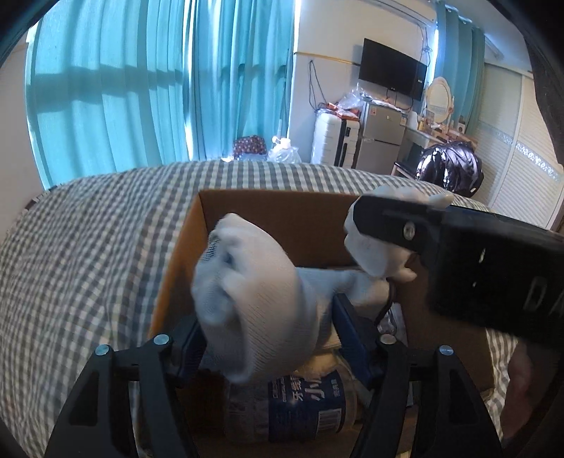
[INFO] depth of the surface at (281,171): 36 cm
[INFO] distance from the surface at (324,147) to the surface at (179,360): 169 cm
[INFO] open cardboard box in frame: Y
